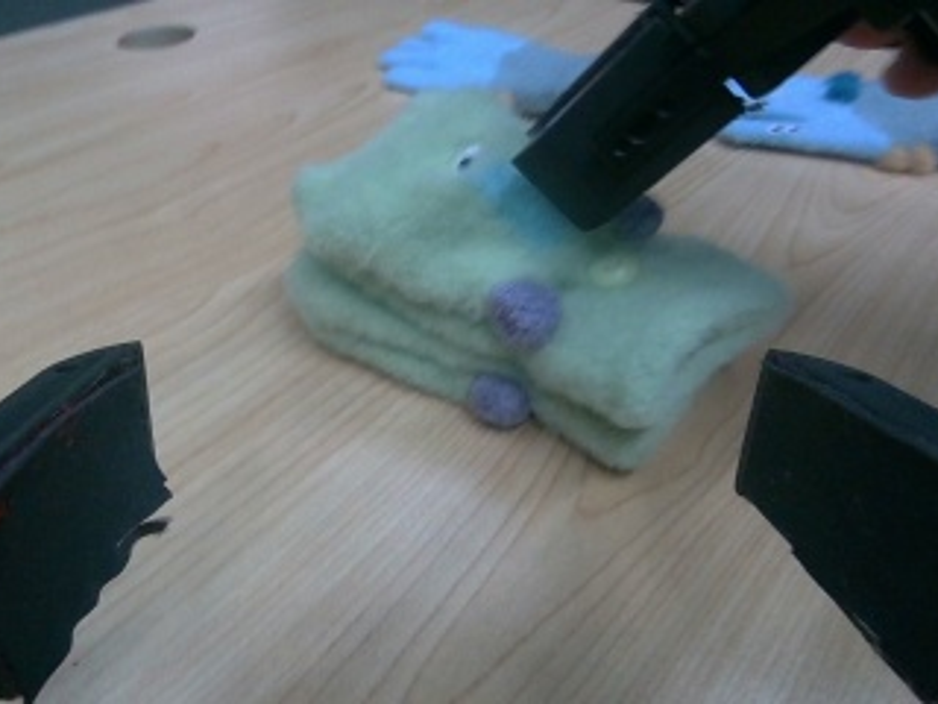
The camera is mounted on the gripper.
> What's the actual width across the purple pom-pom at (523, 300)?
about 1.5 cm
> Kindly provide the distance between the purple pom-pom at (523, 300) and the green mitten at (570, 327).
about 1.3 cm
